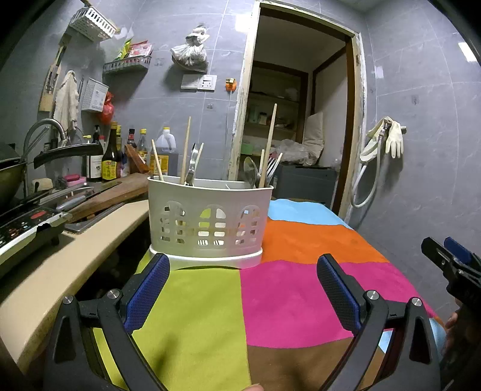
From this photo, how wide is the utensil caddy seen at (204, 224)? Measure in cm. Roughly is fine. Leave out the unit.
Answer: 17
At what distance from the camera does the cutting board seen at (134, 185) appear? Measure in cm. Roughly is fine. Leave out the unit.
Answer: 50
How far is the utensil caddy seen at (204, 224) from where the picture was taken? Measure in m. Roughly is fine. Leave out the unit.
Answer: 0.24
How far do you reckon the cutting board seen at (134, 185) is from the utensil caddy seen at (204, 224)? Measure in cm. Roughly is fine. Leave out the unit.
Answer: 39
